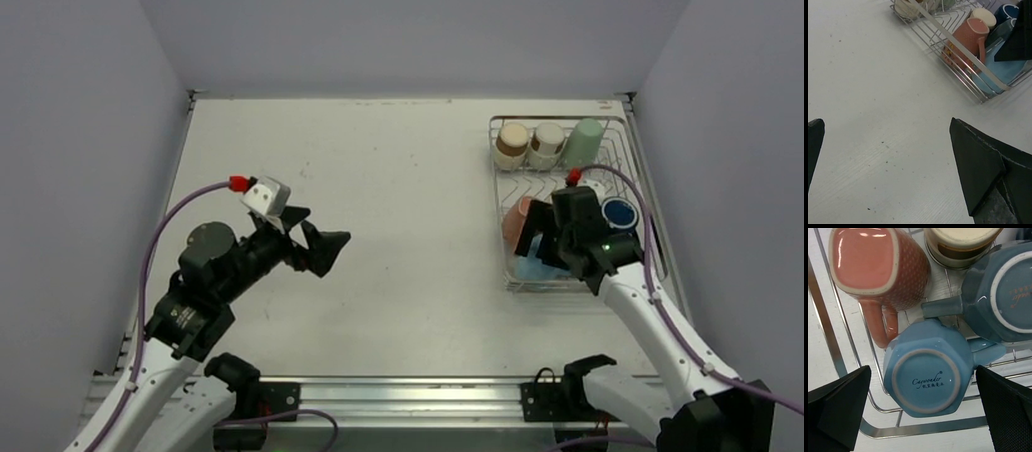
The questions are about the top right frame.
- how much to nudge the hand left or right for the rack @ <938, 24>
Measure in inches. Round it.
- From here, 4 in to the right.
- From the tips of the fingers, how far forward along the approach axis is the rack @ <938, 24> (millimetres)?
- Roughly 361 mm ahead of the tips.
